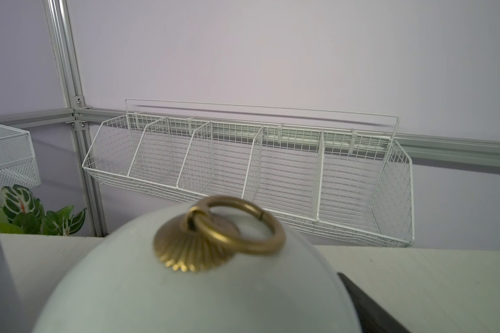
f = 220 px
Can you tell how far the plant near (21,216) is from the camera? A rough figure will do. Answer: roughly 13 inches
to reach the plant near (21,216) do the jaws go right? Answer: no
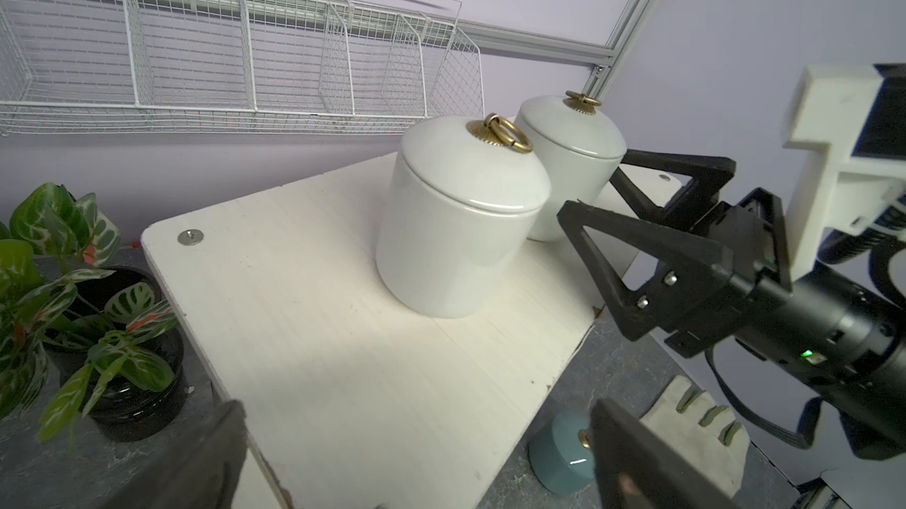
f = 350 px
Can you tell how far the potted plant near (122,341) is from the camera? A rough figure will do. Answer: roughly 10 inches
to reach the glossy black pot near (132,411) do the jaws go right? Answer: no
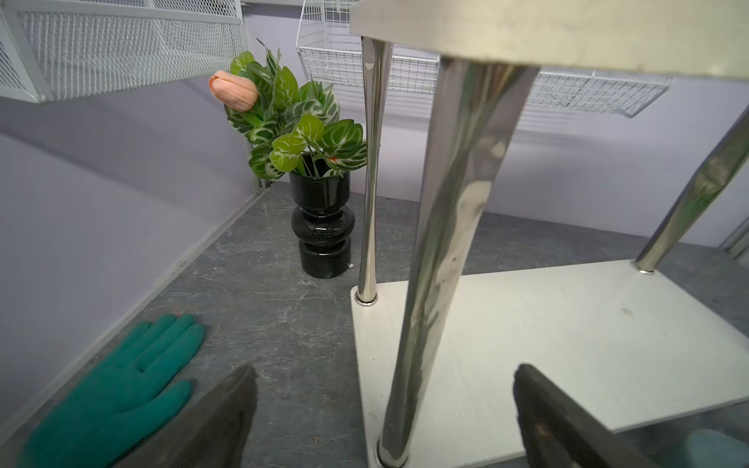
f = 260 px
Can you tell how far the plant near (287,148) is from the camera? A rough figure will do. Answer: roughly 10 inches
to reach the teal glove near (113,410) do the jaws go right? Answer: no
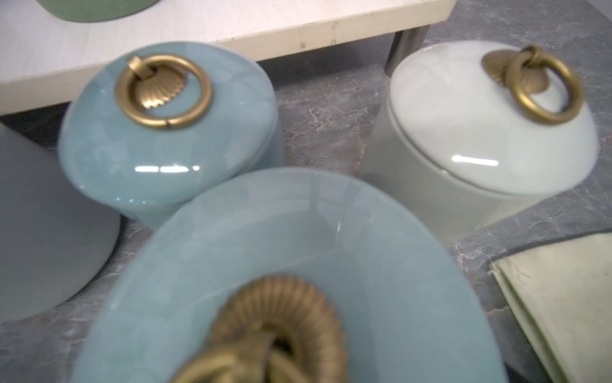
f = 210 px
Can you tell how far the olive green tea canister near (86,11) is from the camera? A rough figure will do. Answer: roughly 5 inches
to reach the shelved glossy pale-blue ceramic canister near (171,123) do the jaws go right? Answer: no
